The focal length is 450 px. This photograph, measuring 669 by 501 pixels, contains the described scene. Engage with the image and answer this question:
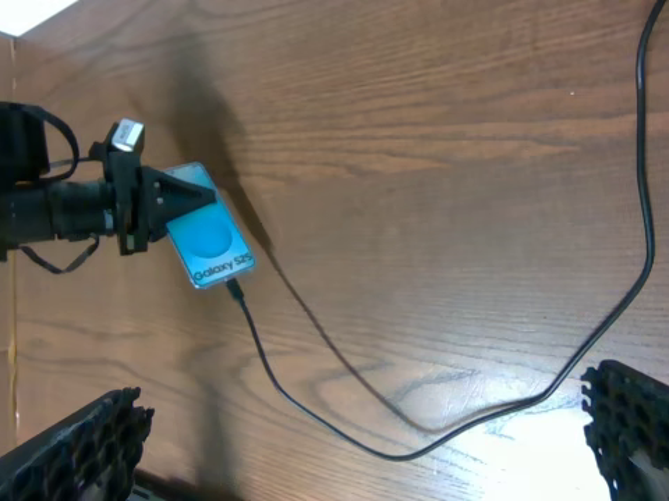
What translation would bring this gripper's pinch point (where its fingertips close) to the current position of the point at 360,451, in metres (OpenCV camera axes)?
(0.023, 0.166, 0.354)

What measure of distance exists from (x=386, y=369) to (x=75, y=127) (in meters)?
0.652

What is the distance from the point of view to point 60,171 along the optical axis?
74.1cm

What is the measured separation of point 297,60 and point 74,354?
23.74 inches

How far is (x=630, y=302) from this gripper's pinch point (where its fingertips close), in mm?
310

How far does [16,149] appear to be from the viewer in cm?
41.2

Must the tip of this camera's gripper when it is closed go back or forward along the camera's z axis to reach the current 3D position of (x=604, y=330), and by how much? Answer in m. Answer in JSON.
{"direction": "forward", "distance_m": 0.235}

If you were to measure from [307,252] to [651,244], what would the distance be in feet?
1.005

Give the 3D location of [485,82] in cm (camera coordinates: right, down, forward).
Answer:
(12.8, -14.2, 37.8)

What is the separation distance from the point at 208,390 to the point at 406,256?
0.320 m

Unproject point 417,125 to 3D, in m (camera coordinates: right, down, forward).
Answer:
(0.076, -0.115, 0.413)

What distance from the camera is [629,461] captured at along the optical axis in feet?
0.237

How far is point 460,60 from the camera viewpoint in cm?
39.0

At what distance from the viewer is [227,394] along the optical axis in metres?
0.552

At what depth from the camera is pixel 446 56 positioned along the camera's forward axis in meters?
0.397

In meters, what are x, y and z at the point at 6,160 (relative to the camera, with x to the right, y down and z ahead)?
(-0.292, -0.080, 0.407)

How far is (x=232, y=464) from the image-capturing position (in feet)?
1.807

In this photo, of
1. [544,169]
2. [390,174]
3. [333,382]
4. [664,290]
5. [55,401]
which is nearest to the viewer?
[664,290]

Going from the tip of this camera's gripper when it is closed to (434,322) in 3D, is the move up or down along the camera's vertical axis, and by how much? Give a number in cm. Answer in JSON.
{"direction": "down", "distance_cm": 3.0}

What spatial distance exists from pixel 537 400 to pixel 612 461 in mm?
309

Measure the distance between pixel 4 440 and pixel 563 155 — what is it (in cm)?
106.0

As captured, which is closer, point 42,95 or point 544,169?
point 544,169

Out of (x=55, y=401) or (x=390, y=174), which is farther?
(x=55, y=401)

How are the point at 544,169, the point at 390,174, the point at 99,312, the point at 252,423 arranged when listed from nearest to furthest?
the point at 544,169 < the point at 390,174 < the point at 252,423 < the point at 99,312

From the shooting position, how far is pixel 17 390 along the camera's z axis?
875 millimetres

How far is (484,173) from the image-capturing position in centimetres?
37.9

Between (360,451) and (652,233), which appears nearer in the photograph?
(652,233)
